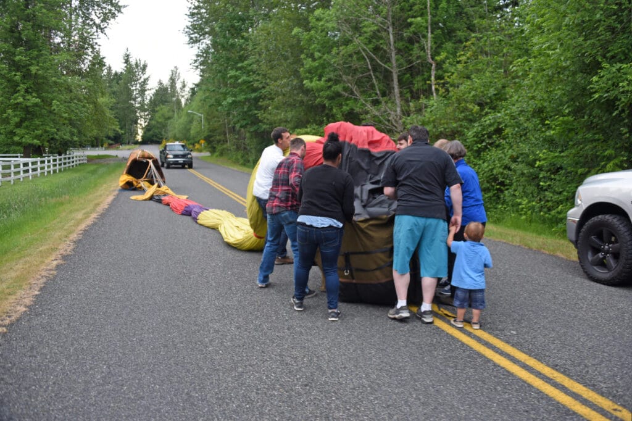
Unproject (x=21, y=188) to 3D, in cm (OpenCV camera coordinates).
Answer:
(-1109, -82, 1984)

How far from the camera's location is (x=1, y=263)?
814 centimetres

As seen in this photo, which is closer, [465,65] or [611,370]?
[611,370]

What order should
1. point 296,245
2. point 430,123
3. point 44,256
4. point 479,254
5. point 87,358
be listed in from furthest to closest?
point 430,123 > point 44,256 > point 296,245 > point 479,254 > point 87,358

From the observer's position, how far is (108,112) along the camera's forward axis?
4200 cm

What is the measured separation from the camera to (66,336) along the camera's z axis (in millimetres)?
4930

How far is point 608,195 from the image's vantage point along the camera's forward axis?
696cm

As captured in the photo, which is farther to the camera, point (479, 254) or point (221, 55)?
point (221, 55)

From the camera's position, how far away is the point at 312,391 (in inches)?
152

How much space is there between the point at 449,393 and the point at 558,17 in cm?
779

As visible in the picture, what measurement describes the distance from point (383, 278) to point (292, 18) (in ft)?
78.9

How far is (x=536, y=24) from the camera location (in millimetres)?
10812

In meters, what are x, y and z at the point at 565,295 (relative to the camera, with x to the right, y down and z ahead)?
(2.99, 1.02, 6.32)

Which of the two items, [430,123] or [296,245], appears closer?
[296,245]

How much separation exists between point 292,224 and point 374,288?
130cm

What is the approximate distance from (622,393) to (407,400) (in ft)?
5.02

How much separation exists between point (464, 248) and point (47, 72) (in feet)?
99.0

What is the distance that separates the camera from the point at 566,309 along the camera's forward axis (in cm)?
574

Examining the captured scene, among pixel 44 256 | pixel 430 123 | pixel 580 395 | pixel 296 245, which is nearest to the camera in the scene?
pixel 580 395

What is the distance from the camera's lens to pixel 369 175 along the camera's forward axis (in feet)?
20.2

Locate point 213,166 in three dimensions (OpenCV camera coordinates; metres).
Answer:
(-7.93, -3.36, 40.69)

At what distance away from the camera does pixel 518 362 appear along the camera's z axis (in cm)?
433

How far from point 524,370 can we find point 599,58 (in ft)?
20.7
